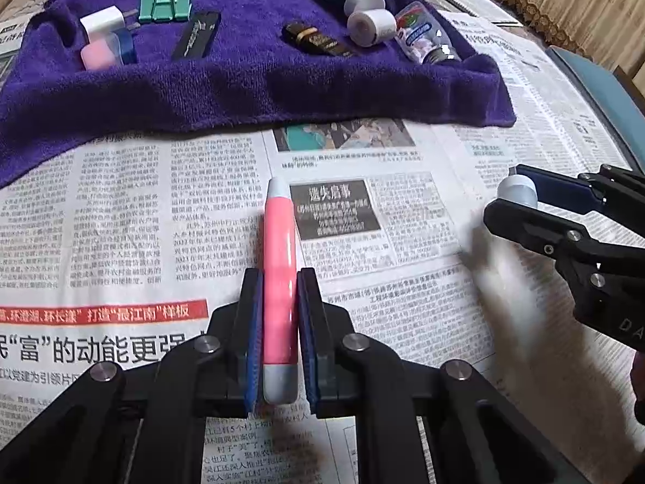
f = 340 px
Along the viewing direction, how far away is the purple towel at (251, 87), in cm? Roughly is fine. 17 centimetres
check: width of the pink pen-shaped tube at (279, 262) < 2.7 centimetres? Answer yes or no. yes
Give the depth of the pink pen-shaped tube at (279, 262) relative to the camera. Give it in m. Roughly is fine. 0.12 metres
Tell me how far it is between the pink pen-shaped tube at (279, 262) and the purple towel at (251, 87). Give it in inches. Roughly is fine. 4 inches
